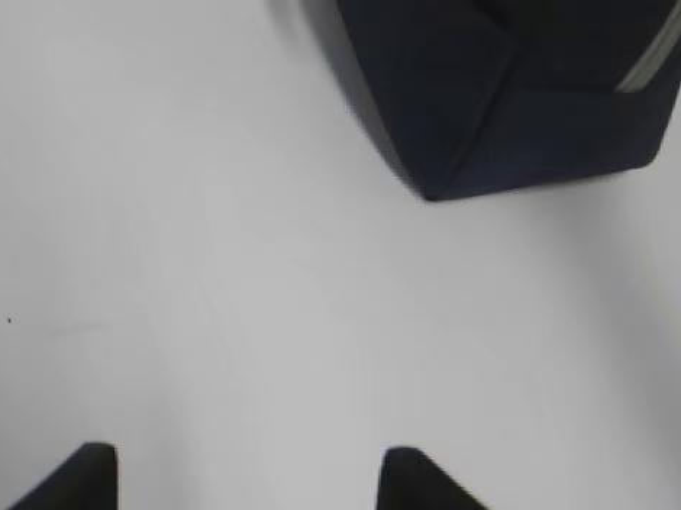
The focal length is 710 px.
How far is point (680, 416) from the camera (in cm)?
35.1
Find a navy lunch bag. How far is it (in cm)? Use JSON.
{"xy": [503, 102], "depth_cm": 31.6}
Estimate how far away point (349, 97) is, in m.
0.418
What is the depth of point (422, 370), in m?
0.351
